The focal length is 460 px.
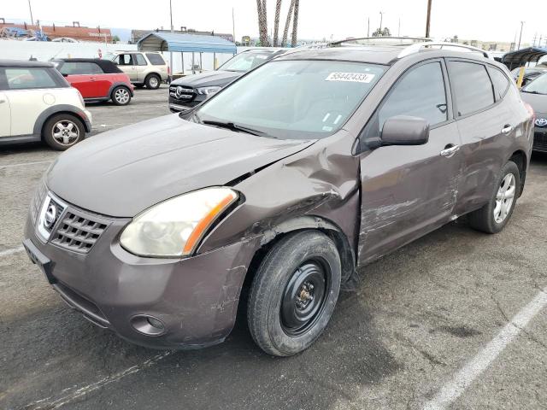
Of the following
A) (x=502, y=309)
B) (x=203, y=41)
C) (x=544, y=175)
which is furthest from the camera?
(x=203, y=41)

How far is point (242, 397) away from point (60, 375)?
100 centimetres

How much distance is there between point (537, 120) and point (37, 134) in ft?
27.8

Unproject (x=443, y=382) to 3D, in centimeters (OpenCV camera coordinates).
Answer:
(92, 97, 253)

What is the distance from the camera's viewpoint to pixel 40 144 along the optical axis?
891 centimetres

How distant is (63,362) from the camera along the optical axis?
2.61 m

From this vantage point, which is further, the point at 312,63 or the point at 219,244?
the point at 312,63

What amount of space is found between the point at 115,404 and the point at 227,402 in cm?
56

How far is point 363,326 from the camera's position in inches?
118

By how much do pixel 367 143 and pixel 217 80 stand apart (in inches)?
358

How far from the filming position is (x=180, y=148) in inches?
106

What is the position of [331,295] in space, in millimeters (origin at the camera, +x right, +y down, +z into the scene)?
(350, 553, 2814)

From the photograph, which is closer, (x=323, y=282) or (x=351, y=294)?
(x=323, y=282)

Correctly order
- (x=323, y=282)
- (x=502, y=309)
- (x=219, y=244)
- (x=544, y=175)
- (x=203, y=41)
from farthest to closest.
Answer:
(x=203, y=41) > (x=544, y=175) > (x=502, y=309) > (x=323, y=282) > (x=219, y=244)

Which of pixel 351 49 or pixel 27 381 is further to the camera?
pixel 351 49

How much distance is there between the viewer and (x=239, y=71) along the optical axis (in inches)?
470

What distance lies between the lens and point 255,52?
40.9 feet

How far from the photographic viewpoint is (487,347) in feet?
9.29

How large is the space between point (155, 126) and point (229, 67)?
377 inches

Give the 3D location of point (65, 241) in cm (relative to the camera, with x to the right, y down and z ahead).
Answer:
(-102, 18, 228)

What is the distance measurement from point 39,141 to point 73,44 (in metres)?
29.7

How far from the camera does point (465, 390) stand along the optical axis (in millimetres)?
2463

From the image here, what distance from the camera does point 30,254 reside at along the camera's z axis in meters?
2.56
